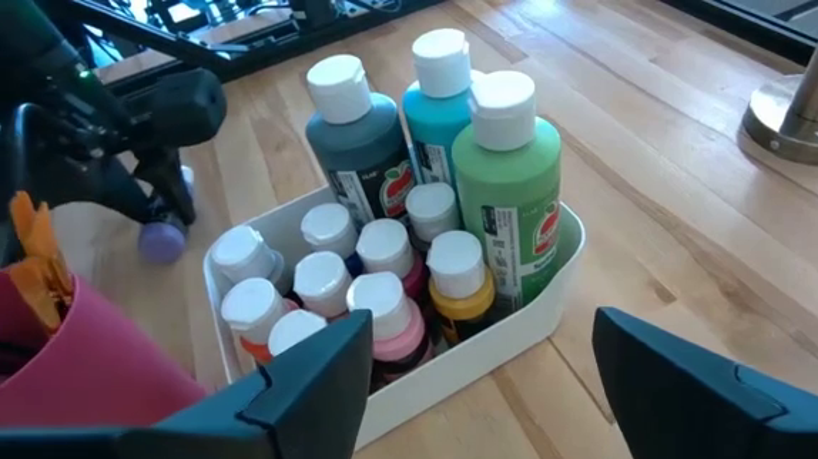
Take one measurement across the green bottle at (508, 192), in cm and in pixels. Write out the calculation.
Real span ≈ 4.5 cm
Edge pixels: (459, 192), (557, 192)
Span in pixels = 557 - 459 = 98 px
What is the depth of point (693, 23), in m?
0.508
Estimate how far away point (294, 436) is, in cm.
6.3
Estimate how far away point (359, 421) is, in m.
0.094
